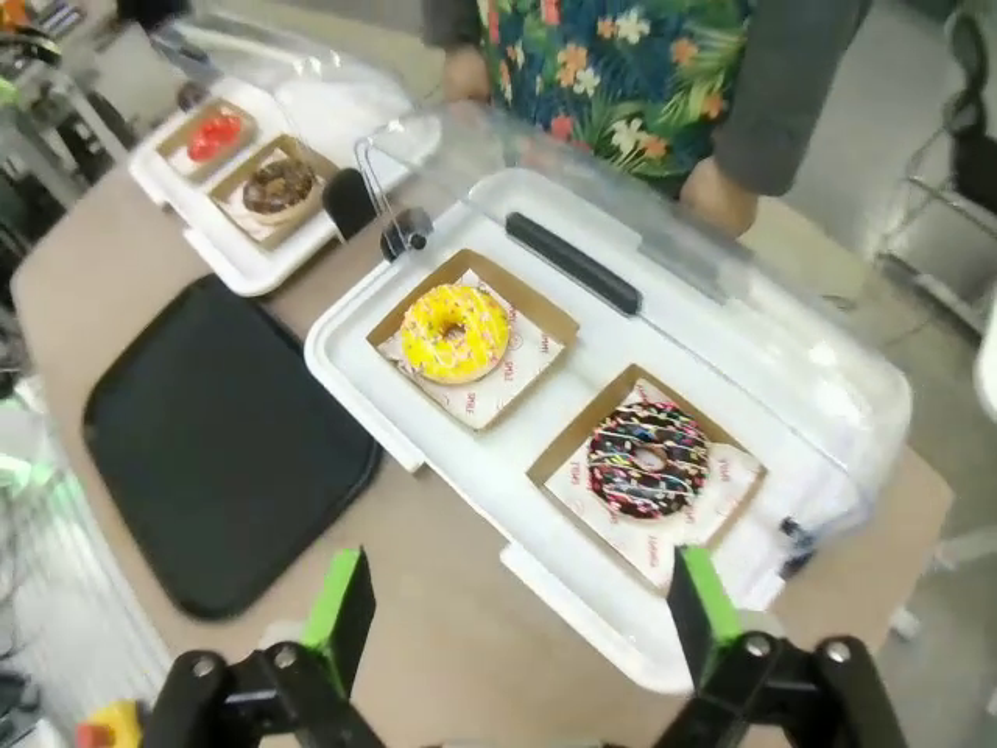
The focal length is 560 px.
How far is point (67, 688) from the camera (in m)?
0.55
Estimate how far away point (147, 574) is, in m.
0.46
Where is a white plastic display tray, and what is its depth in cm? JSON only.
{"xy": [580, 577], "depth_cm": 40.6}
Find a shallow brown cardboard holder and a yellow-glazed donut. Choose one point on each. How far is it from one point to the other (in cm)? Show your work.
Shallow brown cardboard holder: at (531, 304), depth ≈ 48.9 cm
Yellow-glazed donut: at (455, 328), depth ≈ 49.4 cm
Difference across the image ≈ 7.0 cm
Depth difference = 49.4 − 48.9 = 0.5 cm
Total distance = √(difference across the image² + depth difference²) = √(7.0² + 0.5²) = 7.0 cm
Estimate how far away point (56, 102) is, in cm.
176.8
